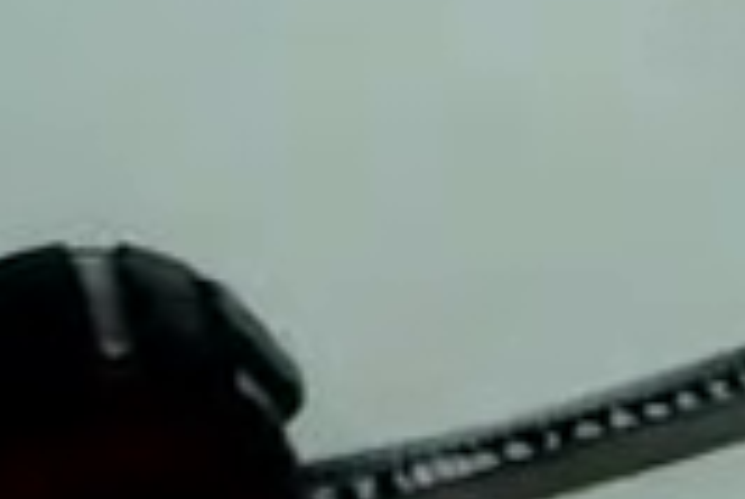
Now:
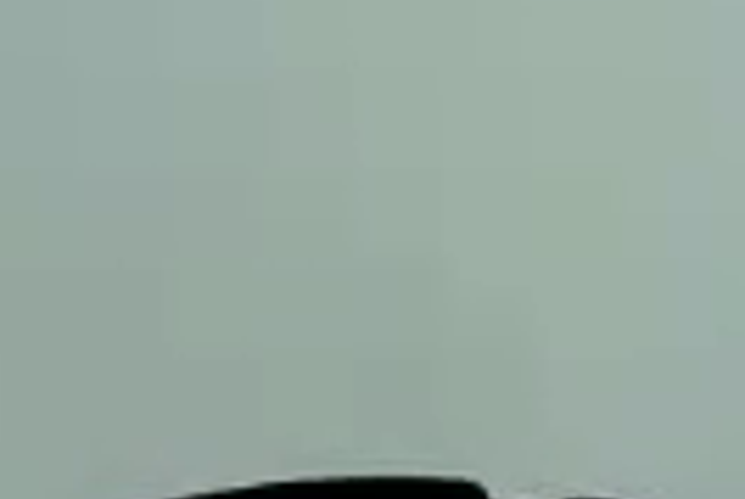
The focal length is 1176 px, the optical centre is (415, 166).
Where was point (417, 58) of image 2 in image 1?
[67, 146]
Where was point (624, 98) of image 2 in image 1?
[201, 139]
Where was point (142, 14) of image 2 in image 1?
out of view
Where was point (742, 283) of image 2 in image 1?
[286, 225]
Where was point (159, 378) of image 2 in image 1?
out of view
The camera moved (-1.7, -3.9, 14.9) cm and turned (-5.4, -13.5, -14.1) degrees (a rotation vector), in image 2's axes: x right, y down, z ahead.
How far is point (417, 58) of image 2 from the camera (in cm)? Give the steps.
Same point in image 1: (67, 146)
Lens distortion: too large to triangulate
Depth by eye ≈ 26.5 cm
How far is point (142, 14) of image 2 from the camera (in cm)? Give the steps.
Same point in image 1: out of view, so can't triangulate
Depth by eye ≈ 26.9 cm
